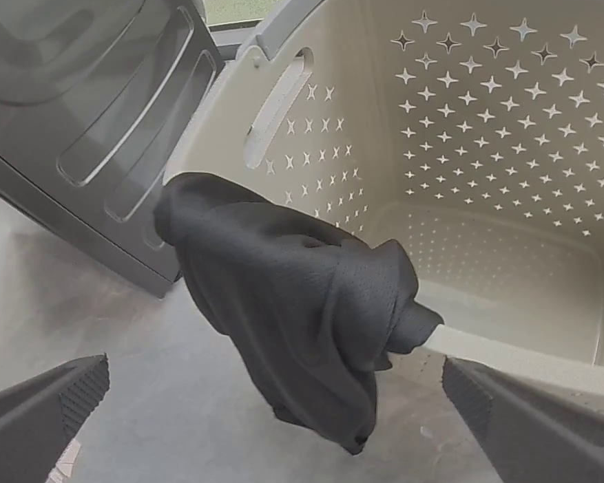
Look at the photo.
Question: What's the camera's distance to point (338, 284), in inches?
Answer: 5.5

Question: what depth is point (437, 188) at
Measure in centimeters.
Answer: 46.4

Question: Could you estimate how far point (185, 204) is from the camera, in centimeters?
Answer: 15.1

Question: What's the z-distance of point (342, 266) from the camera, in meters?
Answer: 0.143

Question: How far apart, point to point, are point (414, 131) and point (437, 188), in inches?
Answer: 4.3

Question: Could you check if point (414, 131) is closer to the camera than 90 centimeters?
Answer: Yes

